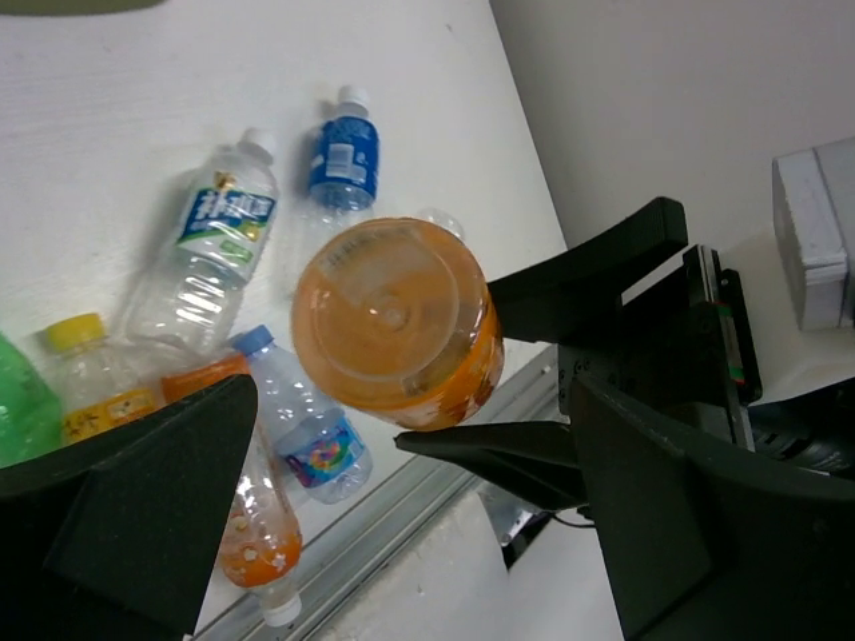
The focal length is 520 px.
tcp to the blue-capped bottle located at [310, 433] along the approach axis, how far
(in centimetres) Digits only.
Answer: 12.6
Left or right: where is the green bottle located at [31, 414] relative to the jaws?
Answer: left
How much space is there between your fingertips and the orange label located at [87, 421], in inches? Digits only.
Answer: 11.3
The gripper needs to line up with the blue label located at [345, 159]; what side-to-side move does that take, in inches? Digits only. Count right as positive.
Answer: -2.8
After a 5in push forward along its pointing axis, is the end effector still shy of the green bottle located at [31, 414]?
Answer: nope
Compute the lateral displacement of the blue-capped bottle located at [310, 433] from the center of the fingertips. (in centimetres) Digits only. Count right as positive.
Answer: -9.5
